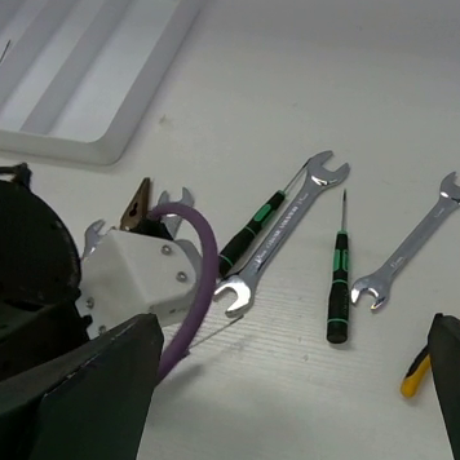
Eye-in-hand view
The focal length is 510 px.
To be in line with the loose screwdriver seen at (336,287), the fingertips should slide 3.5 cm to the right.
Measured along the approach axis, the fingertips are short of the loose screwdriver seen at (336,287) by 16.4 cm.
